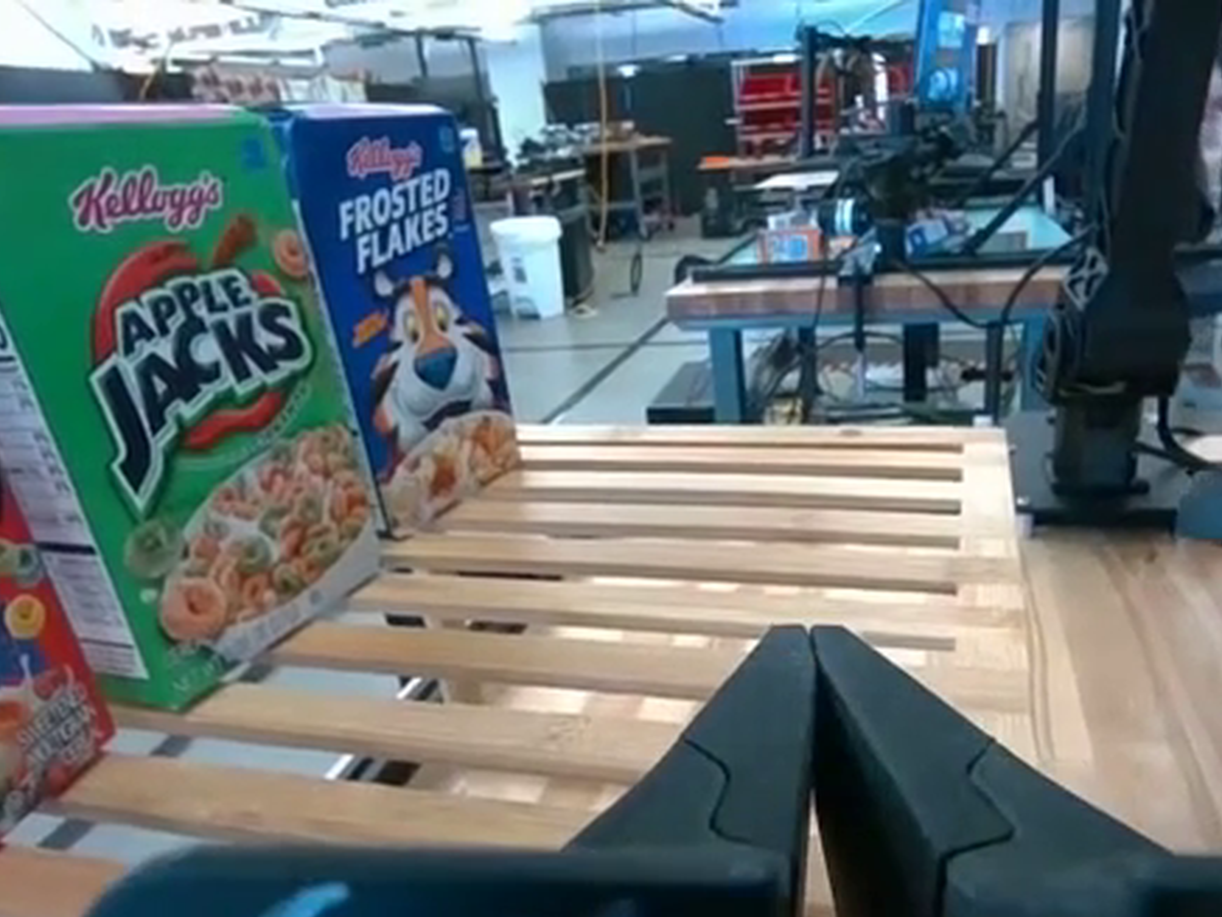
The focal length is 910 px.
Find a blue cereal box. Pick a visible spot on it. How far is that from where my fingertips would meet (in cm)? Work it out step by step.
Where the fingertips would meet: at (819, 670), depth: about 11.0 cm
Blue cereal box: at (376, 169), depth: about 25.4 cm
Ahead = object depth - fingertip depth = 25.4 - 11.0 = 14.4 cm
Right of the fingertips: about -11.1 cm
Down from the fingertips: about -11.5 cm
Distance = sqrt(ahead^2 + right^2 + down^2) = sqrt(14.4^2 + (-11.1)^2 + (-11.5)^2) = 21.5 cm
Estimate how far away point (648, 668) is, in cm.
20.1
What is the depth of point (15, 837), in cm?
16.4
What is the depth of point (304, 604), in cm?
23.0
